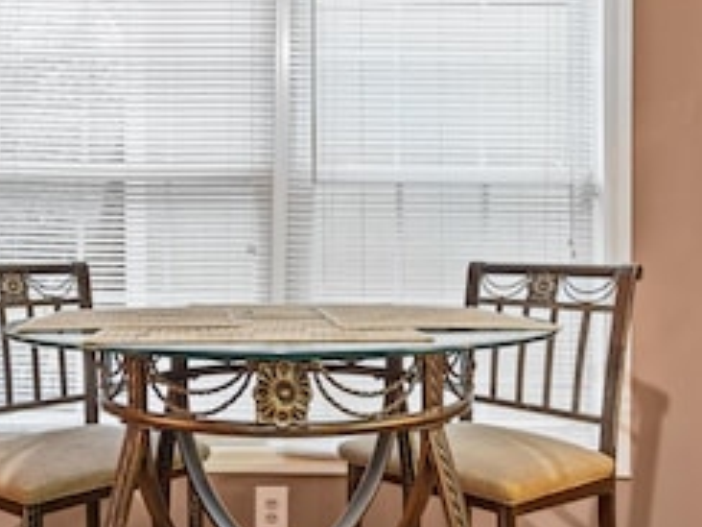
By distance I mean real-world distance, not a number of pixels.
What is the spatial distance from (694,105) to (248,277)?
4.42 ft

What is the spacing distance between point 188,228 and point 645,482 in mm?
1473

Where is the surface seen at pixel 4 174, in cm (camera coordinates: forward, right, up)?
(266, -99, 25)

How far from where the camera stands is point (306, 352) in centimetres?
141

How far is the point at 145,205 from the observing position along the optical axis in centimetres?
271

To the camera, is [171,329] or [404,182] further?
[404,182]

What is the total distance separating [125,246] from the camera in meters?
2.70

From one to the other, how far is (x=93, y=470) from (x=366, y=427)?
0.76 metres

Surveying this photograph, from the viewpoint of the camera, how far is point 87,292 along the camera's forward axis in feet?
7.83

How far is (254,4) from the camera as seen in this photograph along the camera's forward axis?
2718 millimetres

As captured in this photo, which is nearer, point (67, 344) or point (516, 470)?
point (67, 344)

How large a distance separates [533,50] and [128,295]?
1.35 metres

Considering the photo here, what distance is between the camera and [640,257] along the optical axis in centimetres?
277

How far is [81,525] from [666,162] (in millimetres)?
1919

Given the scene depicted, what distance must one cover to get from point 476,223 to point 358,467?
0.88m

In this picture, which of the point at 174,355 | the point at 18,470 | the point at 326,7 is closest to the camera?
the point at 174,355

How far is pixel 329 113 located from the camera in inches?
108

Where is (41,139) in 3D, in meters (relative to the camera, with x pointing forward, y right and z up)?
(2.67, -0.88, 0.35)

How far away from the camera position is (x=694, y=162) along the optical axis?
2.79 metres

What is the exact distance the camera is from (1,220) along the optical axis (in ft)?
8.74

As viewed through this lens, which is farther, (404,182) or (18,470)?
(404,182)

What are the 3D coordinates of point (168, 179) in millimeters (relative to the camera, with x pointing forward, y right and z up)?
(2711, -527, 239)

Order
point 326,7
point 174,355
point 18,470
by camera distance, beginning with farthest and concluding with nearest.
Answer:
point 326,7 → point 18,470 → point 174,355
